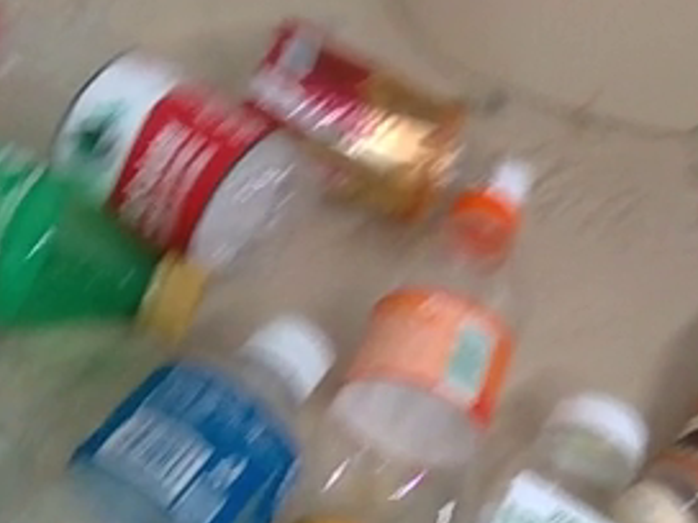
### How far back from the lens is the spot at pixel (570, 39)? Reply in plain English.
Looking through the camera, the spot at pixel (570, 39) is about 19.1 inches away.

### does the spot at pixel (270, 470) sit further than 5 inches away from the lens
Yes.

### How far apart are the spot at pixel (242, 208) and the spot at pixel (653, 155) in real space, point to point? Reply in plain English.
A string stretched from the spot at pixel (242, 208) to the spot at pixel (653, 155) would measure 10.5 inches.

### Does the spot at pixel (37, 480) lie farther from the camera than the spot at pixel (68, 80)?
No.

